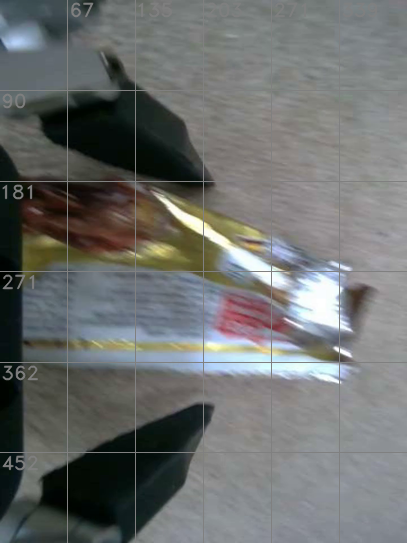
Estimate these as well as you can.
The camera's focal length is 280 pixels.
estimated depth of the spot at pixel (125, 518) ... 7.6 centimetres
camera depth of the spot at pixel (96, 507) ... 7.6 centimetres
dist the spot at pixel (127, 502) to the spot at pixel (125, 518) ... 0.4 centimetres
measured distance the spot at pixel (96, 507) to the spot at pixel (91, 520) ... 0.3 centimetres
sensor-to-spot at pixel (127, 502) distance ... 7.7 centimetres
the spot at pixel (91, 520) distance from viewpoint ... 7.5 centimetres
